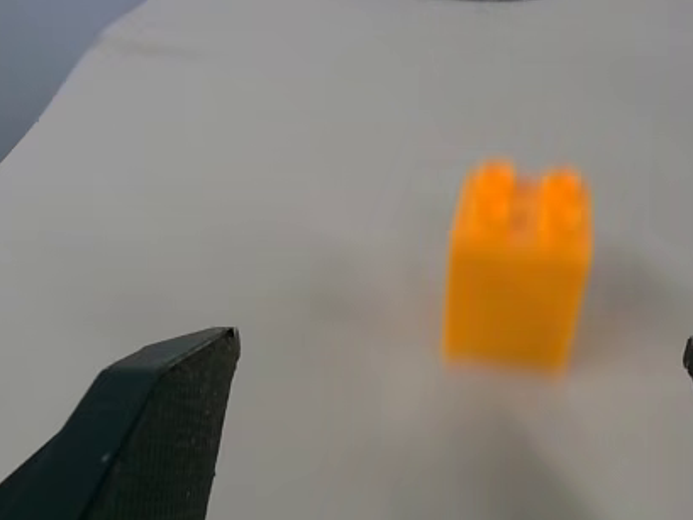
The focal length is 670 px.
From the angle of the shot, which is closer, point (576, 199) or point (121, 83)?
point (576, 199)

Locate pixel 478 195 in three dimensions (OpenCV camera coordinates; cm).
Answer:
(3.3, -1.6, 16.5)

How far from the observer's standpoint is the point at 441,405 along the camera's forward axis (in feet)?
0.522

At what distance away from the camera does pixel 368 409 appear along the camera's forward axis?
15.9 cm

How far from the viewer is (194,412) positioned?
0.084 metres

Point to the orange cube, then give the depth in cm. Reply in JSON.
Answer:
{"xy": [519, 266], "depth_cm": 15.6}

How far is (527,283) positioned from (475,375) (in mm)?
27

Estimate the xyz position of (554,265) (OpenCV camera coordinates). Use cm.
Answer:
(4.9, 0.1, 15.4)

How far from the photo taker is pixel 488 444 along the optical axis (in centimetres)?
14.9

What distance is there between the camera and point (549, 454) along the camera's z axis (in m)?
0.145

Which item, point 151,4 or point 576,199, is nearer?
point 576,199

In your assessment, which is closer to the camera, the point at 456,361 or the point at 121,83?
the point at 456,361

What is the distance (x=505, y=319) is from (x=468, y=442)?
0.110ft

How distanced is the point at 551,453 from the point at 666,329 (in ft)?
0.183

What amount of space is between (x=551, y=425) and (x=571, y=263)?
1.53 inches

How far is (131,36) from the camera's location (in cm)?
39.0

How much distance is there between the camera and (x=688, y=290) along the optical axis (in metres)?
0.185

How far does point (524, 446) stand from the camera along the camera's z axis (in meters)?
0.148
